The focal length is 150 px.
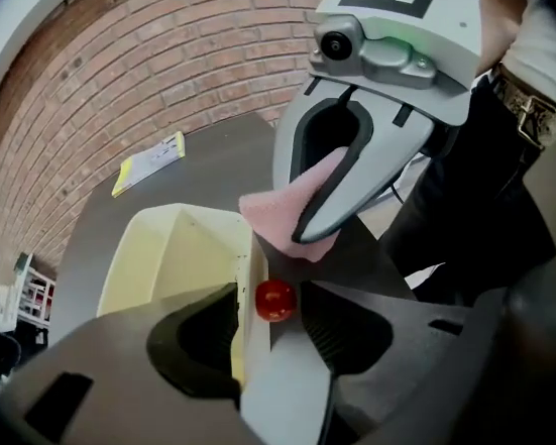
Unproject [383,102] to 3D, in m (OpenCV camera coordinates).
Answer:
(0.073, -0.079, 0.073)

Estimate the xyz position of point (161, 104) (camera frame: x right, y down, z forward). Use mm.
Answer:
(-394, -395, 346)

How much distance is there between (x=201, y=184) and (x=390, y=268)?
0.340 m

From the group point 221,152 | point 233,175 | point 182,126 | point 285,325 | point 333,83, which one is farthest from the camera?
point 182,126

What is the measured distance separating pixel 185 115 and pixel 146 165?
22.7 cm

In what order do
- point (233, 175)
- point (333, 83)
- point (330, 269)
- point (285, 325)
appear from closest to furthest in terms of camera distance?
point (333, 83)
point (285, 325)
point (330, 269)
point (233, 175)

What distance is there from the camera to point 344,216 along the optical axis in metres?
0.096

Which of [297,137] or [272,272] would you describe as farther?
[272,272]

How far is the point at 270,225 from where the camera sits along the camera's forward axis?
3.94 inches

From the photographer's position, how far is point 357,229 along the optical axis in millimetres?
188

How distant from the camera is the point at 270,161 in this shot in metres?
0.286

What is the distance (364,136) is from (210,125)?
575mm

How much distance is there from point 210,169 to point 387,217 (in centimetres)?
122.6

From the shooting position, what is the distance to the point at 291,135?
0.344 ft

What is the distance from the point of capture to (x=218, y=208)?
241 mm

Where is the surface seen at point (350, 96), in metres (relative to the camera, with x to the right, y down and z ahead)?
(0.058, -0.096, 0.089)

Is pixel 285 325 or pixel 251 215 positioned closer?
pixel 251 215

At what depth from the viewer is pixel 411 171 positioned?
1.101m

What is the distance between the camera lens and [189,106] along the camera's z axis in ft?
1.284

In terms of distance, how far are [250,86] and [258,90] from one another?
33 mm

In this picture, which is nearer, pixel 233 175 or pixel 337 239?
pixel 337 239

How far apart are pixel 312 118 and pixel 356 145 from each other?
0.132 ft

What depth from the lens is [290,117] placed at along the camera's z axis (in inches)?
4.12
